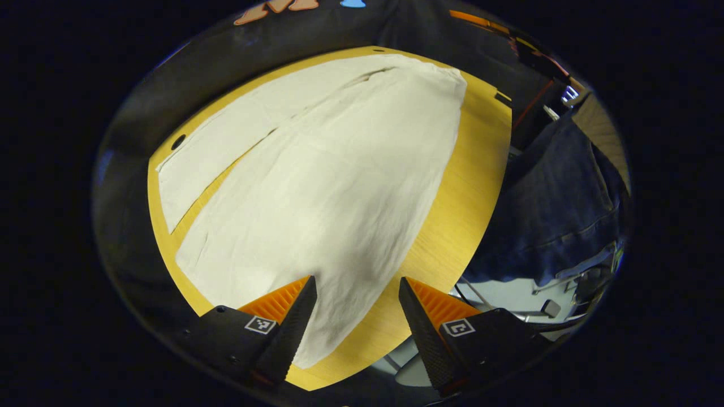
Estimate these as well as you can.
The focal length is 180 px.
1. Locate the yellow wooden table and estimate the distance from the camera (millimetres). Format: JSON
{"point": [452, 226], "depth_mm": 172}
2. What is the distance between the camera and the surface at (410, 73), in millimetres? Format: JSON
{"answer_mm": 336}
